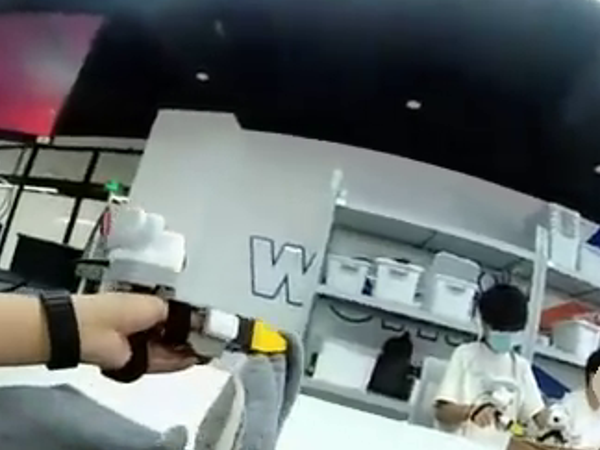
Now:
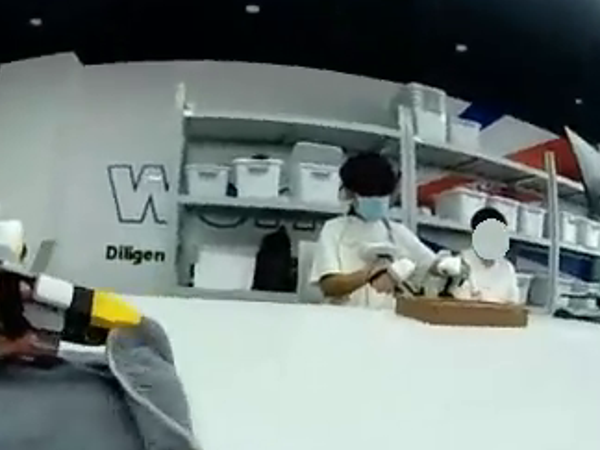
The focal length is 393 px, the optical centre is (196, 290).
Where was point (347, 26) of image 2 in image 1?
[498, 135]
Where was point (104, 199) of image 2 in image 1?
[241, 267]
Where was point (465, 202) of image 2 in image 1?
[582, 335]
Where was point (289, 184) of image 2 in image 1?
[423, 291]
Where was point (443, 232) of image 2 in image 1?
[555, 362]
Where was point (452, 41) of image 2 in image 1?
[593, 162]
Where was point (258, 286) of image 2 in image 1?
[373, 387]
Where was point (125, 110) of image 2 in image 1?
[276, 183]
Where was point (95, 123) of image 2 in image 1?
[245, 189]
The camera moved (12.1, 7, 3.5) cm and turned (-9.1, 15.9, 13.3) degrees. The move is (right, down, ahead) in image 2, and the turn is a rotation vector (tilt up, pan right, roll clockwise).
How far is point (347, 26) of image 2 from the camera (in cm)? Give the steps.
In image 1: (498, 135)
Lens distortion: too large to triangulate
Depth: about 226.9 cm
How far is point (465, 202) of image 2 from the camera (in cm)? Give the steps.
In image 1: (582, 335)
Lens distortion: too large to triangulate
Depth: about 223.4 cm
